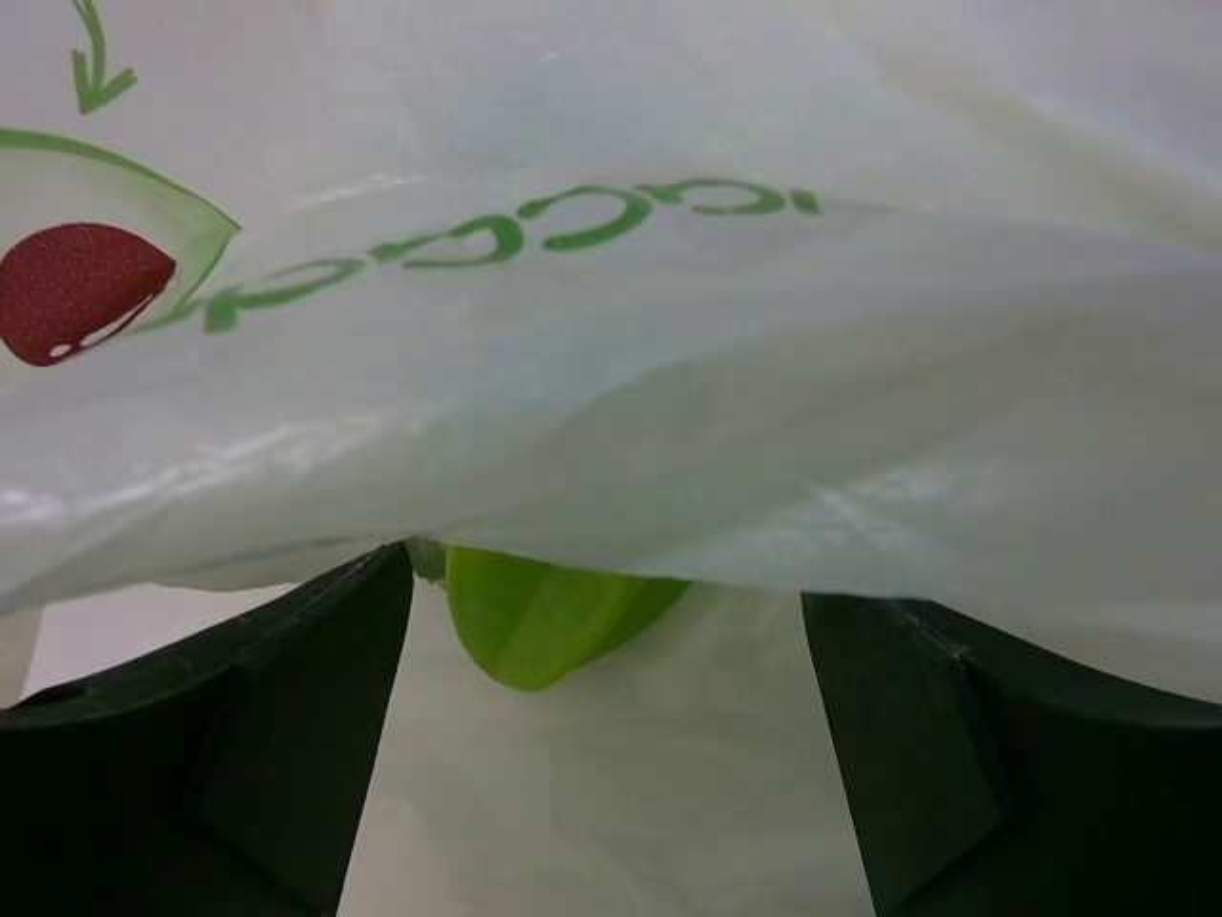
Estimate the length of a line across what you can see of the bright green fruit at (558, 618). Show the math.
Physical span: about 3.1 cm
Edge pixels: (548, 684), (567, 567)
Apparent span = sqrt((567 - 548)^2 + (684 - 567)^2) = 119 px
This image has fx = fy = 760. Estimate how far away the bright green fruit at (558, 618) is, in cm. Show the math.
Distance from the camera = focal length * physical span / apparent span = 760 * 3.1 / 119 = 19.8 cm
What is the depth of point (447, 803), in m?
0.231
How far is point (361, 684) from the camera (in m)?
0.123
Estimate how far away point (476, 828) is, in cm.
22.2
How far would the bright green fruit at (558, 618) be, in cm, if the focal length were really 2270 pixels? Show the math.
Distance from the camera = focal length * physical span / apparent span = 2270 * 3.1 / 119 = 59.1 cm
